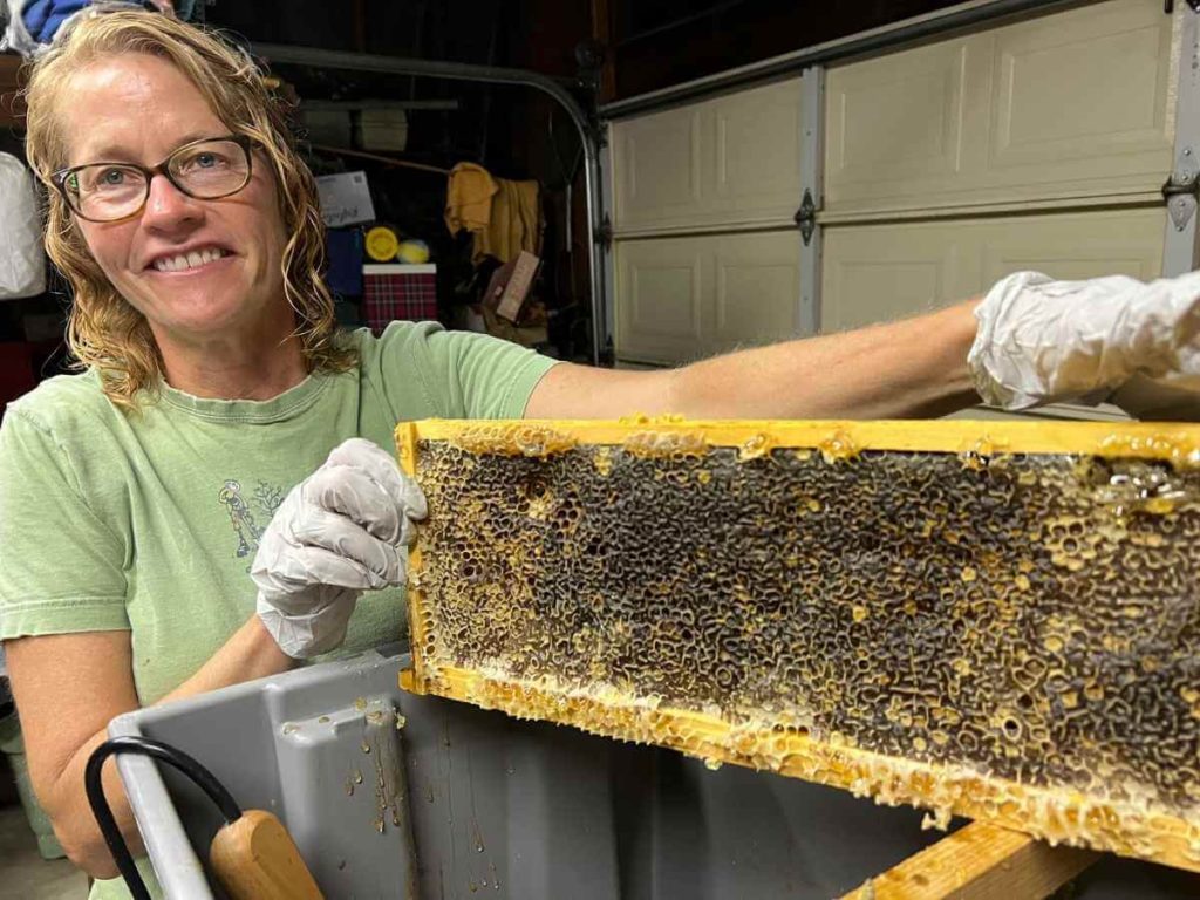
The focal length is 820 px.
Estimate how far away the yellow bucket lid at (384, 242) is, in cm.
393.6
